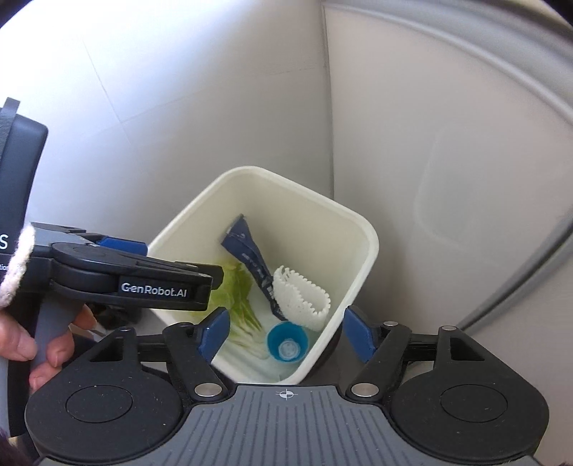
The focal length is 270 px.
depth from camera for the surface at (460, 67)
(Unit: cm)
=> About 12.1 cm from the camera.
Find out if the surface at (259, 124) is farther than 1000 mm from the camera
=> no
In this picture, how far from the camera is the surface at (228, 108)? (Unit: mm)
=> 368 mm.
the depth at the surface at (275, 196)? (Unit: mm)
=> Estimated at 350 mm.
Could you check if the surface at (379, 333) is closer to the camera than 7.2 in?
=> yes
